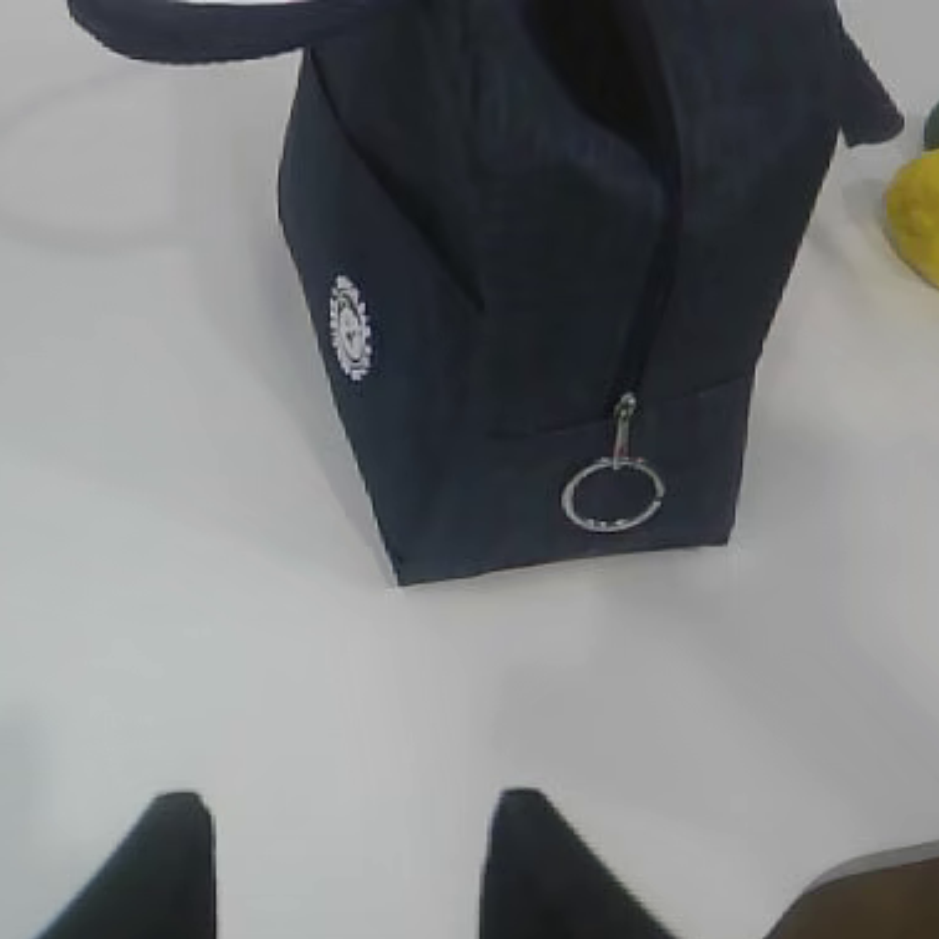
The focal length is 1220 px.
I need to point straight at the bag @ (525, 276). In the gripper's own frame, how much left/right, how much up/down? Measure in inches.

right: 1.9 inches; up: 1.0 inches

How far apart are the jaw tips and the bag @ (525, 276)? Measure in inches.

9.1 inches

